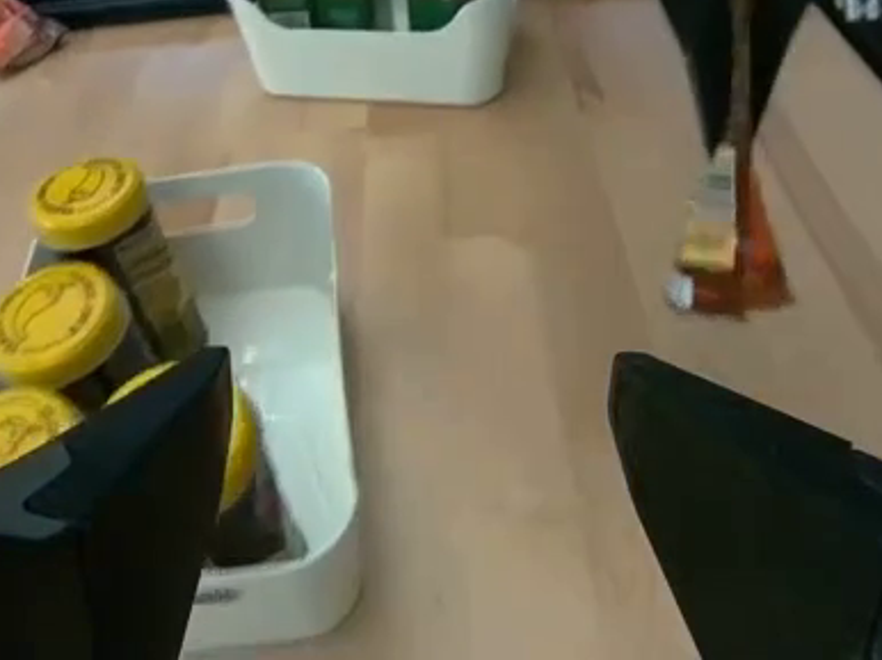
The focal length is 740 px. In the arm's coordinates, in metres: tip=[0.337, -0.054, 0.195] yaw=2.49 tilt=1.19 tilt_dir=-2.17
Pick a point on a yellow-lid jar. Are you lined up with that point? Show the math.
Yellow-lid jar: at (250, 537)
Where the gripper would land if it went straight down: below the image
Error right in the image ≈ -0.053 m
Error up in the image ≈ 0.044 m
Image right, in the arm's axes = (cos(yaw), sin(yaw)) = (cos(2.49), sin(2.49)) = (-0.795, 0.606)
Image up, in the arm's axes = (-sin(yaw), cos(yaw)) = (-0.606, -0.795)
Move = error right · image right + error up · image up = -0.053 · (-0.795, 0.606) + 0.044 · (-0.606, -0.795) = (0.015, -0.067) m
New position = tip + move = (0.337, -0.054) + (0.015, -0.067) = (0.352, -0.121) m
Distance to move = √(0.015² + (-0.067)²) = 0.069 m
Lined up (within 0.02 m)? 0.069 ≥ 0.02, so no
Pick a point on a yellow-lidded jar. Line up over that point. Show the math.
Yellow-lidded jar: at (21, 419)
Where the gripper would land if it went straight down: below the image
Error right in the image ≈ -0.118 m
Error up in the image ≈ 0.066 m
Image right, in the arm's axes = (cos(yaw), sin(yaw)) = (cos(2.49), sin(2.49)) = (-0.795, 0.606)
Image up, in the arm's axes = (-sin(yaw), cos(yaw)) = (-0.606, -0.795)
Move = error right · image right + error up · image up = -0.118 · (-0.795, 0.606) + 0.066 · (-0.606, -0.795) = (0.054, -0.124) m
New position = tip + move = (0.337, -0.054) + (0.054, -0.124) = (0.391, -0.178) m
Distance to move = √(0.054² + (-0.124)²) = 0.135 m
Lined up before the move (within 0.02 m)? 0.135 ≥ 0.02, so no
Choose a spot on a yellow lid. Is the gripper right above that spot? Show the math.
Yellow lid: at (87, 204)
Where the gripper would land if it went straight down: below the image
Error right in the image ≈ -0.121 m
Error up in the image ≈ 0.167 m
Image right, in the arm's axes = (cos(yaw), sin(yaw)) = (cos(2.49), sin(2.49)) = (-0.795, 0.606)
Image up, in the arm's axes = (-sin(yaw), cos(yaw)) = (-0.606, -0.795)
Move = error right · image right + error up · image up = -0.121 · (-0.795, 0.606) + 0.167 · (-0.606, -0.795) = (-0.005, -0.206) m
New position = tip + move = (0.337, -0.054) + (-0.005, -0.206) = (0.332, -0.260) m
Distance to move = √((-0.005)² + (-0.206)²) = 0.206 m
Lined up (within 0.02 m)? 0.206 ≥ 0.02, so no
